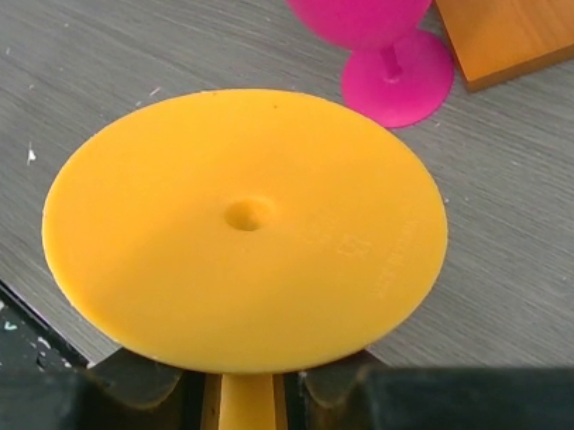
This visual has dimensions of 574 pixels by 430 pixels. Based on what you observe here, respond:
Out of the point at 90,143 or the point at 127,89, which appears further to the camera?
the point at 127,89

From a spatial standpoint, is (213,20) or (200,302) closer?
(200,302)

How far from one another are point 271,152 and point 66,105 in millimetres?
411

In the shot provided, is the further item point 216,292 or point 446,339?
point 446,339

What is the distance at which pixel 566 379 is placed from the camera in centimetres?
3.5

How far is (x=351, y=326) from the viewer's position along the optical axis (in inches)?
3.50

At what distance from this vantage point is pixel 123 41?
0.470 metres

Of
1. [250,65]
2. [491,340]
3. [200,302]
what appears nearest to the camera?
[200,302]

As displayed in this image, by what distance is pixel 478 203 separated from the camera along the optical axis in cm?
34.5

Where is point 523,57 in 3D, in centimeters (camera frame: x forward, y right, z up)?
(33.9, 14.1, 9.5)

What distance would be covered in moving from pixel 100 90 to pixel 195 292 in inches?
16.42

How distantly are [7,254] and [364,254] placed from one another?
0.432 meters

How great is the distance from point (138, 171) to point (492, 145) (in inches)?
11.41

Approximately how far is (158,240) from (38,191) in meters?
0.408

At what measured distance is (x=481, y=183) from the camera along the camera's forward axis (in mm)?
347

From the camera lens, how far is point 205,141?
117 mm

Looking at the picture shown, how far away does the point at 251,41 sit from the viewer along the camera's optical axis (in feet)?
1.400

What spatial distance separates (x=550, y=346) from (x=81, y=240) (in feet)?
0.959

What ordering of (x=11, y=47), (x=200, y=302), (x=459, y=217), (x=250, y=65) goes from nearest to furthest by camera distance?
(x=200, y=302) → (x=459, y=217) → (x=250, y=65) → (x=11, y=47)

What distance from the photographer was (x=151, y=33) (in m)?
0.462

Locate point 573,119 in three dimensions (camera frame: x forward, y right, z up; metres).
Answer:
(0.340, 0.171, 0.057)

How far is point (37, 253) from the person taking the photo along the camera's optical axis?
44.3 cm

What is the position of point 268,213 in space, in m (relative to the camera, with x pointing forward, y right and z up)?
(0.106, -0.004, 0.000)
